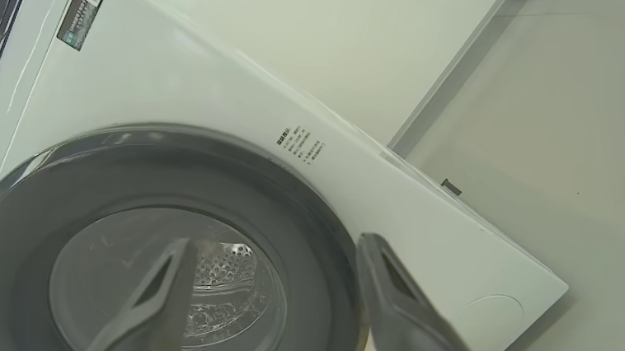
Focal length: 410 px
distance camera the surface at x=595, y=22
Around 84.2 centimeters
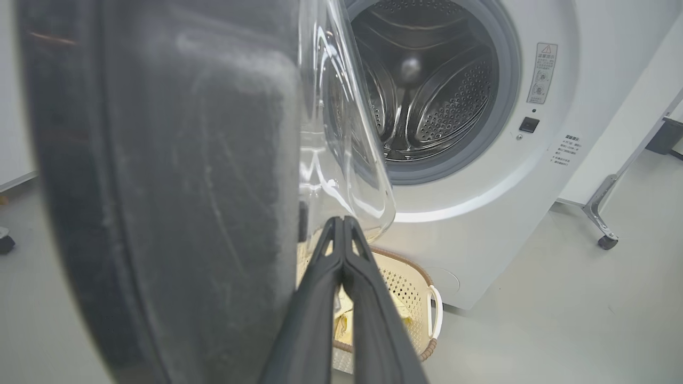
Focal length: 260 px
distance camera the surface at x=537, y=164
Around 40.0 centimeters
